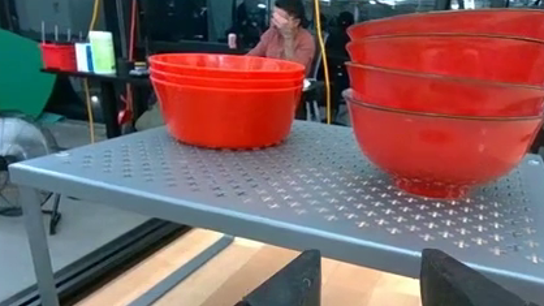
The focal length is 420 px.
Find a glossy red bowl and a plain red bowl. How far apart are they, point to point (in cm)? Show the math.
Glossy red bowl: pixel (232, 119), depth ≈ 31.4 cm
Plain red bowl: pixel (516, 60), depth ≈ 19.7 cm
Difference in the image plane ≈ 16.2 cm
Depth difference = 31.4 − 19.7 = 11.7 cm
Total distance = √(difference in the image plane² + depth difference²) = √(16.2² + 11.7²) = 20.0 cm
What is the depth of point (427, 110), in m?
0.206
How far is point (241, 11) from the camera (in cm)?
353.3
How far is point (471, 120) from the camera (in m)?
0.204
